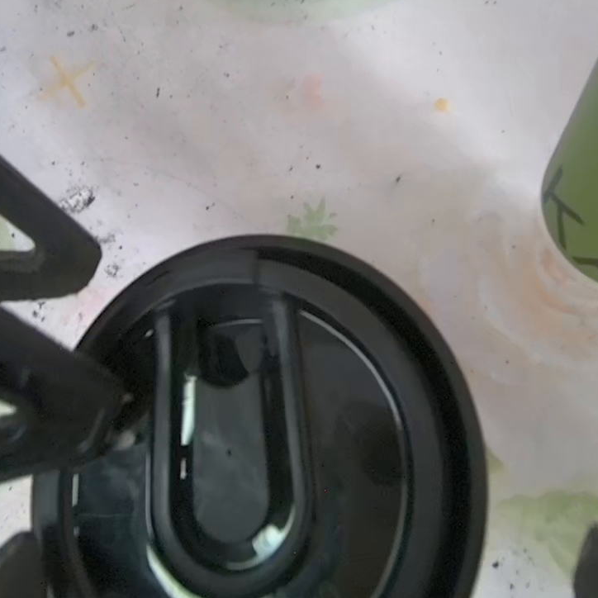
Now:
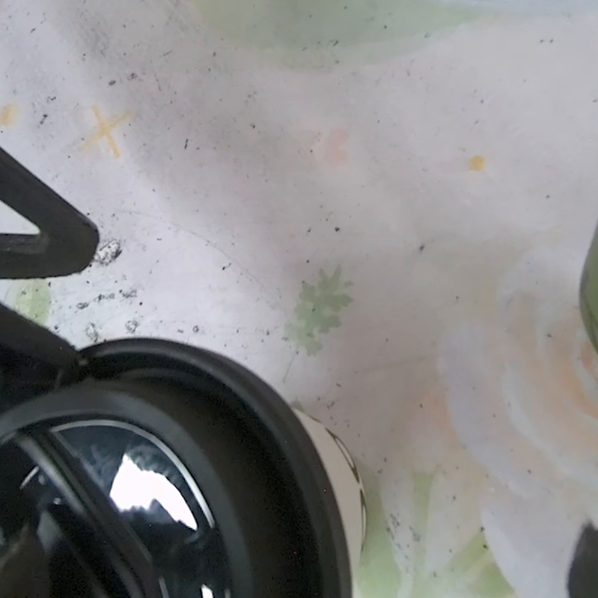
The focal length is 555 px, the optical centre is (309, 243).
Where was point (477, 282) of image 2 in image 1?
[449, 205]
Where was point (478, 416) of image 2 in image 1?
[460, 320]
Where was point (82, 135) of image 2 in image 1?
[40, 86]
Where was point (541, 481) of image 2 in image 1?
[517, 368]
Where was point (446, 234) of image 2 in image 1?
[418, 166]
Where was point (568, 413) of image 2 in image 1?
[535, 309]
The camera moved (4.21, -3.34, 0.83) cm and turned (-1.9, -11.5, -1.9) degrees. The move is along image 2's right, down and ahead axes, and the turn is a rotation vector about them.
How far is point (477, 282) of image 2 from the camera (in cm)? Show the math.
Same point in image 1: (449, 205)
Lens distortion: small
Without the rotation = (449, 205) rotated by (1.9, 11.5, 1.9) degrees = (578, 190)
Disparity in x = 578 - 477 = 101 px
Pixels from centre = 578 - 309 = 269 px
Depth = (focal length * move right - pixels from centre * move ahead) / disparity = (555 * 4.21 - 269 * 0.83) / 101 = (2336.55 - 223.27) / 101 = 2113.28 / 101 = 20.9 cm
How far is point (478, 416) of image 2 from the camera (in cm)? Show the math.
Same point in image 1: (460, 320)
Lens distortion: small, but non-square pixels can throw off triangulation
Estimated depth: about 19.8 cm
